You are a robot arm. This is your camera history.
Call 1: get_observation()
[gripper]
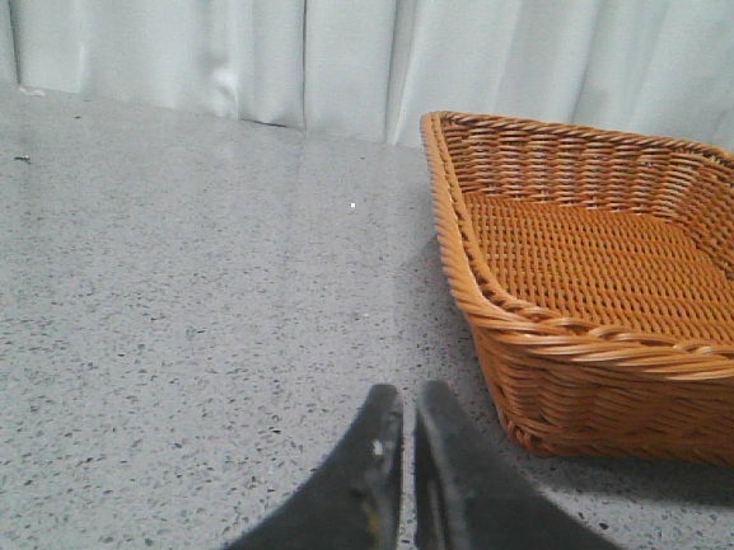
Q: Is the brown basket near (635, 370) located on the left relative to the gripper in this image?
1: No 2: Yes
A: 1
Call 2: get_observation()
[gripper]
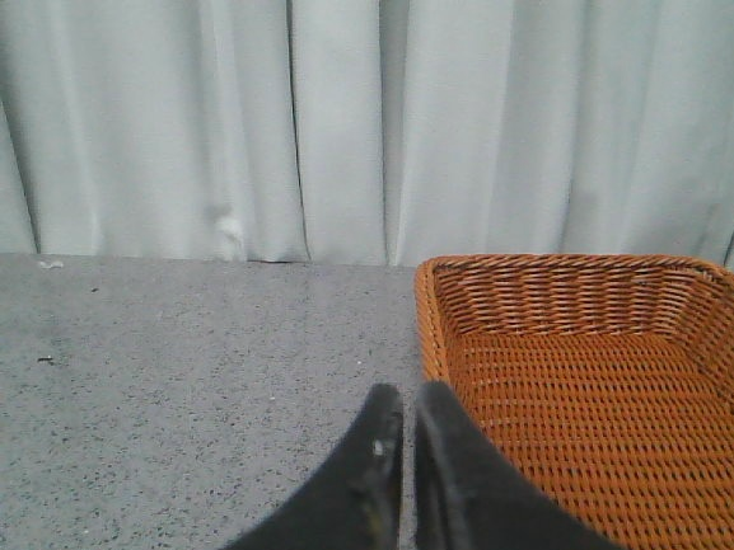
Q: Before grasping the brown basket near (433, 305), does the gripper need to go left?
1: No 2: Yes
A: 1
